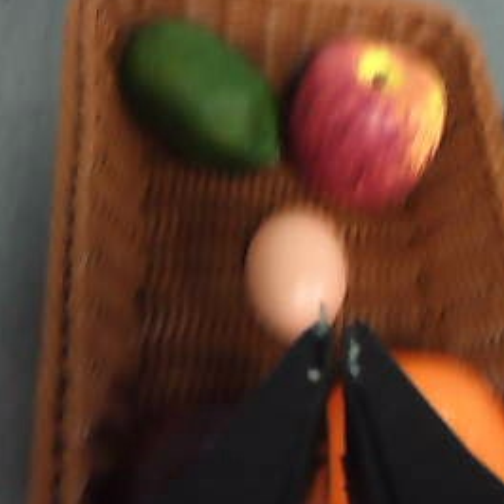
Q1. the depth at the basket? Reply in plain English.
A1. I'd estimate 35.7 cm.

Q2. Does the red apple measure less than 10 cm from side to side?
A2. Yes.

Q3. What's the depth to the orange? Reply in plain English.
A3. Somewhere near 31.7 cm.

